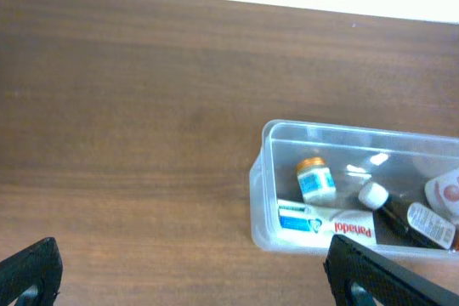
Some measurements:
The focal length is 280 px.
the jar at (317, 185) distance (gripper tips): 0.280 m.
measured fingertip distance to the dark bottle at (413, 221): 0.355 m.
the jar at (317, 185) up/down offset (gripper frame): 0.109 m down.
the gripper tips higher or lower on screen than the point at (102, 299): Higher.
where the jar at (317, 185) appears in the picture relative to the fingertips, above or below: Above.
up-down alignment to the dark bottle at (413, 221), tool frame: 0.146 m down.
